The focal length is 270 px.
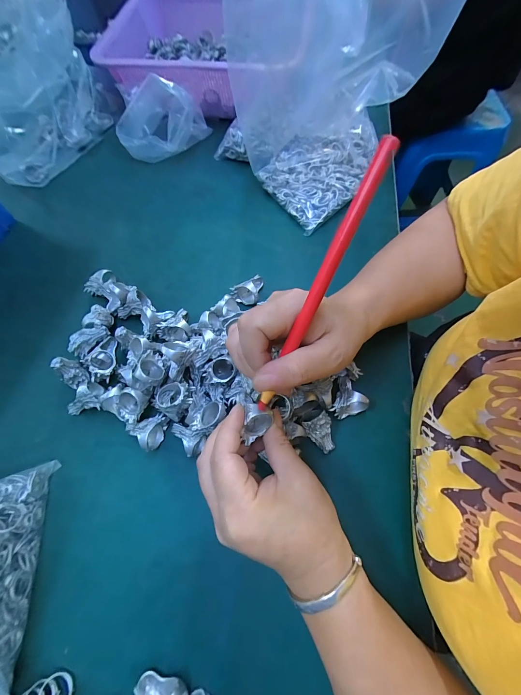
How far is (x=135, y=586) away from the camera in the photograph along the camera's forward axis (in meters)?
0.22

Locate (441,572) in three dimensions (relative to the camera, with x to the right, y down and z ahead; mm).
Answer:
(107, 134, 161)

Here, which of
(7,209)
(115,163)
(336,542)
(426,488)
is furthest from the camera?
(115,163)

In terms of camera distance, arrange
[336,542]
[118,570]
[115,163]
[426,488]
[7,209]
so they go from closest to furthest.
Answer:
[336,542] → [426,488] → [118,570] → [7,209] → [115,163]

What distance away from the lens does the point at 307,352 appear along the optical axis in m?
0.17

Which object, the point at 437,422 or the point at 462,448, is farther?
the point at 437,422

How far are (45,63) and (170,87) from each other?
20.0 cm

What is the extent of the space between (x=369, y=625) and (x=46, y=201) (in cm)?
57.8

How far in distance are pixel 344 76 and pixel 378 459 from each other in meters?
0.39

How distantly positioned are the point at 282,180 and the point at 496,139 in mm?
819

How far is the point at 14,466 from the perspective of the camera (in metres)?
0.26

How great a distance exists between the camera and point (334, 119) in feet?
1.08

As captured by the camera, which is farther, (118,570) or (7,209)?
(7,209)

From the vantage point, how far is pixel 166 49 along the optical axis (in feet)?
1.51

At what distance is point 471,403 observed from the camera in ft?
0.60

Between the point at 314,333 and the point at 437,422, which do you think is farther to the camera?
the point at 437,422

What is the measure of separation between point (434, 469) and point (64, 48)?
2.271 feet

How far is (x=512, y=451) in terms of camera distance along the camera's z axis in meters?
0.15

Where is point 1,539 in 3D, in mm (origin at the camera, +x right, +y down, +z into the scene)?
(-196, 146, 206)

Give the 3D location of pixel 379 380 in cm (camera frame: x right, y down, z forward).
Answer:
(12.1, 3.4, 27.8)

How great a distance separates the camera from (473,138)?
2.446 ft

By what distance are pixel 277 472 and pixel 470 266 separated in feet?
0.79

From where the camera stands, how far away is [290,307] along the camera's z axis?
170mm
